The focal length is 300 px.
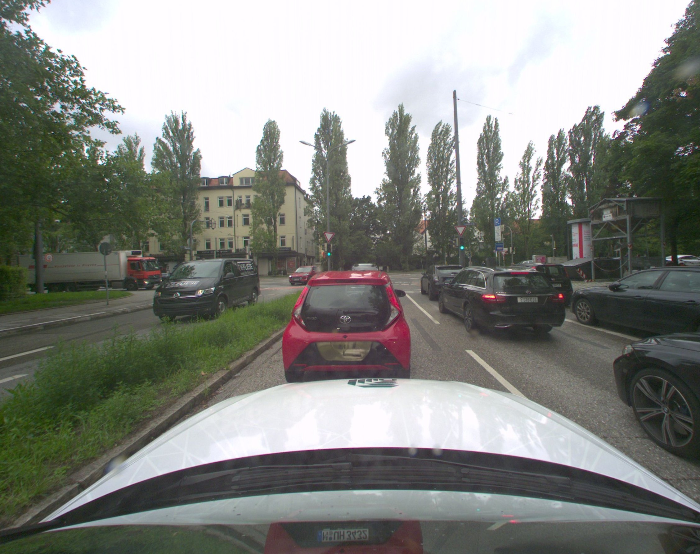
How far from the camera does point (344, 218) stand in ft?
170

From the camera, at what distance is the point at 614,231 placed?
1498cm

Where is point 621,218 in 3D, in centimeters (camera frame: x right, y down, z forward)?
(1350, -287, 1403)

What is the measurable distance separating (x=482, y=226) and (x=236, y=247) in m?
48.8

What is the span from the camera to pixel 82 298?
1703cm

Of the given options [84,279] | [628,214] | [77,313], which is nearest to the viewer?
[77,313]

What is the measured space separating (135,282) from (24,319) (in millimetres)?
19241

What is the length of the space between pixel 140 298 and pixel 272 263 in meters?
50.5

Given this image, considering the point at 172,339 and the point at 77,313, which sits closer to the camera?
the point at 172,339

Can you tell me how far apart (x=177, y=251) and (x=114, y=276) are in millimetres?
28491

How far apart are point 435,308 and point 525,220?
56417 mm

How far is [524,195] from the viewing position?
5538 cm

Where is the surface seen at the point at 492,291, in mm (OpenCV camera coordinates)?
(2814, 281, 5785)

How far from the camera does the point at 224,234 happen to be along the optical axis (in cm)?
6167

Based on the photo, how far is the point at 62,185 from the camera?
43.3ft

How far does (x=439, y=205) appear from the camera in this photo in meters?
57.4

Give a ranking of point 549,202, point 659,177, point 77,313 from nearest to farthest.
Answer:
point 77,313
point 659,177
point 549,202

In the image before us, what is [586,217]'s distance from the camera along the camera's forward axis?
70.4 feet

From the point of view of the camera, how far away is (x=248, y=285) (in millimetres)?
12097

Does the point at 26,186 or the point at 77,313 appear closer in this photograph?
the point at 77,313

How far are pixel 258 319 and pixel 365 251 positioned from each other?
5228 centimetres

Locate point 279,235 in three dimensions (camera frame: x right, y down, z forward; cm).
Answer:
(-1385, -828, 6059)

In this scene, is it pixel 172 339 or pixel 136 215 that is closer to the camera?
pixel 172 339
